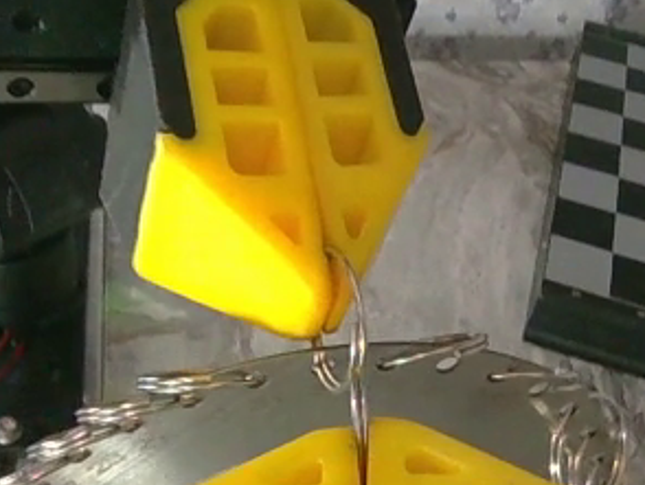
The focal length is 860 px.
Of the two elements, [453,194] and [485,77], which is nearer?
[453,194]

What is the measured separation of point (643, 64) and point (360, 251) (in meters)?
0.643

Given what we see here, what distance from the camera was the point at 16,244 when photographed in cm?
40.9

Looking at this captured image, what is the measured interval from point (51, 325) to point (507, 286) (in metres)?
0.283

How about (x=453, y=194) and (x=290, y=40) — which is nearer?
(x=290, y=40)

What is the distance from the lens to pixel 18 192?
398mm

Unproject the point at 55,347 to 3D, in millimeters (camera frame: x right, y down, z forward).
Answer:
(-146, 56, 484)

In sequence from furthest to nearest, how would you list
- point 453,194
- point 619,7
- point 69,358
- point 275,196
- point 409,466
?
point 619,7 → point 453,194 → point 69,358 → point 275,196 → point 409,466

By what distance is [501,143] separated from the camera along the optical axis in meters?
0.675

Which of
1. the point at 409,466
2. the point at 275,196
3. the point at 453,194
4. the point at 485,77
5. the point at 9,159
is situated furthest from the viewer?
the point at 485,77

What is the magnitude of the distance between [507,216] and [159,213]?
495 mm

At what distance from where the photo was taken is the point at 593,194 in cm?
57.8

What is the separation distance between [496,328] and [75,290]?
0.831ft

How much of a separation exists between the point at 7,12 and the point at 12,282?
296mm

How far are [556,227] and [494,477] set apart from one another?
0.491m

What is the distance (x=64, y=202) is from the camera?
41.5cm

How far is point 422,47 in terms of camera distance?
0.808 metres

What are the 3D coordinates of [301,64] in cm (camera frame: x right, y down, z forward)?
(-0.4, -3.2, 15.3)

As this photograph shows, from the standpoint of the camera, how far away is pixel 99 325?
1.649ft

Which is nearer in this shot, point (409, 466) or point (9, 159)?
point (409, 466)

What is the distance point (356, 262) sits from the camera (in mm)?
145

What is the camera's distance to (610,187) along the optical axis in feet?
1.921

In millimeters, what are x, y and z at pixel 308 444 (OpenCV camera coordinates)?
(-1, 20, 89)
